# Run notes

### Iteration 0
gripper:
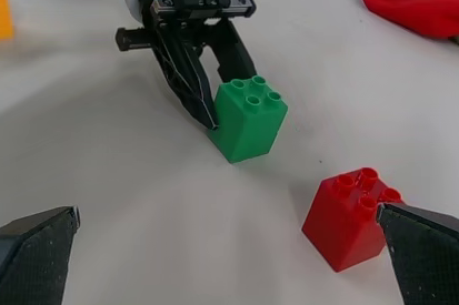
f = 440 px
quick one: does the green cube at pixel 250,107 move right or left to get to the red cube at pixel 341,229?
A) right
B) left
A) right

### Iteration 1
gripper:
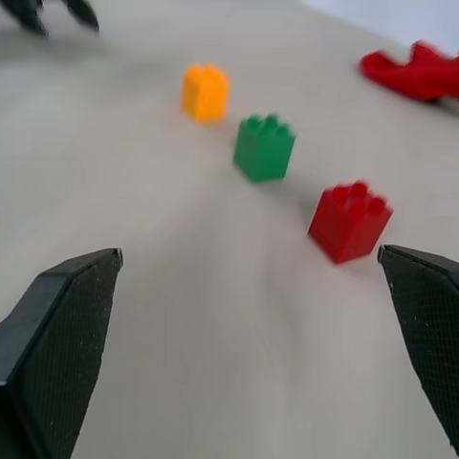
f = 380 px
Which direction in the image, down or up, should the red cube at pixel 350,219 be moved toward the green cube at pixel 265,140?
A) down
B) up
B) up
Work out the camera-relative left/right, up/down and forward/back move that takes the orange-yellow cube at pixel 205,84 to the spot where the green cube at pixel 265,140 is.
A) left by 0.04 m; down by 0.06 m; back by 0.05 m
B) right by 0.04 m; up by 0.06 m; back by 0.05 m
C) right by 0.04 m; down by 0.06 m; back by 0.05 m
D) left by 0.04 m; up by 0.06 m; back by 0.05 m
C) right by 0.04 m; down by 0.06 m; back by 0.05 m
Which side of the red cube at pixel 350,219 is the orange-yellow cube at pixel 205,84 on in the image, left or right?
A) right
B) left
B) left
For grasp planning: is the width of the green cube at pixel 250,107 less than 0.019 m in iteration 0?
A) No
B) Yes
A) No
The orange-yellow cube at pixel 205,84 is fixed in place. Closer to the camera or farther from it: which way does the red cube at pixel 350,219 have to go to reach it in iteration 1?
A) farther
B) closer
A) farther
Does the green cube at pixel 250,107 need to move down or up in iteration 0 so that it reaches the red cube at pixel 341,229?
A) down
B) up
A) down
